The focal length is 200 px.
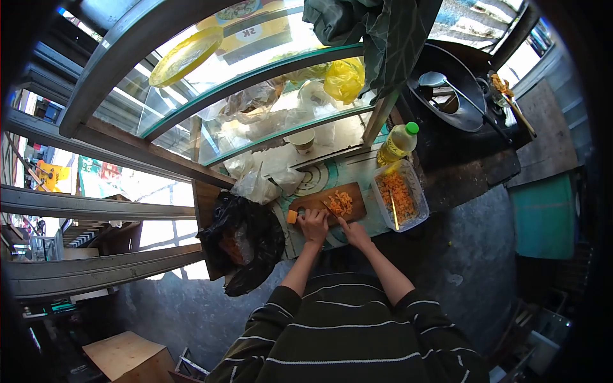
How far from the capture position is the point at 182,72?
24.0 cm

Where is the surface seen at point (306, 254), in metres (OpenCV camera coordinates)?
(0.021, 0.145, 0.487)

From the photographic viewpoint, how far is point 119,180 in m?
1.455

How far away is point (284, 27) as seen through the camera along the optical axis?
358 millimetres

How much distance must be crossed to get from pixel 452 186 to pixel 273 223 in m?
0.646

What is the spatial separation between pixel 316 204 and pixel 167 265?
0.457 meters

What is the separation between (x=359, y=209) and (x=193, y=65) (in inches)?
22.48

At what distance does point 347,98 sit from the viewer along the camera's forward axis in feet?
1.309

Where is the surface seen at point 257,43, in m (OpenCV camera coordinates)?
(-0.104, -0.392, 0.380)

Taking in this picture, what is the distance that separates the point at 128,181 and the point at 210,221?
1.979 m

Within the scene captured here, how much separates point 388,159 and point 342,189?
17.2 cm

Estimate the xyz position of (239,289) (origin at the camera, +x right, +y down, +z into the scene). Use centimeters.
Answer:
(-16.1, 25.0, 47.5)

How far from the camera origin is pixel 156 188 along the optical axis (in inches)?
66.83

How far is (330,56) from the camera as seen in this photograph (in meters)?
0.229

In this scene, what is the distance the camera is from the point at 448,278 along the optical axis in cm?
115.4

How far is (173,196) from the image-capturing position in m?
1.575

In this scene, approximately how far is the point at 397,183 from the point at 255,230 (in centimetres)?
46.1

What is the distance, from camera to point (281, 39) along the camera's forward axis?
38.6 centimetres
